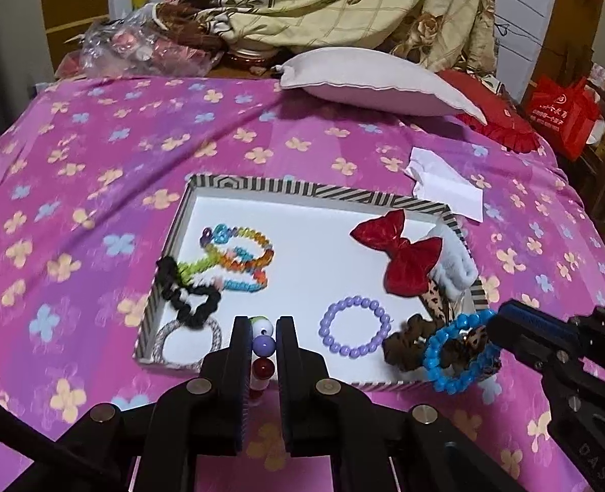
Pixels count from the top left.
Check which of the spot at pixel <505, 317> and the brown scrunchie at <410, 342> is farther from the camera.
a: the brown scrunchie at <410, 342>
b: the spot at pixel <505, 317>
a: the brown scrunchie at <410, 342>
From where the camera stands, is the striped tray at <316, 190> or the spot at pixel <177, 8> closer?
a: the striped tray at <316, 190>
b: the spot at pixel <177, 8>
a: the striped tray at <316, 190>
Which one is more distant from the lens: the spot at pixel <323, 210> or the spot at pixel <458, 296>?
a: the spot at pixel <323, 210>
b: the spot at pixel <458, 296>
a: the spot at pixel <323, 210>
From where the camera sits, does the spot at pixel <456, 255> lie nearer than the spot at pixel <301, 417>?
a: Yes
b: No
b: No
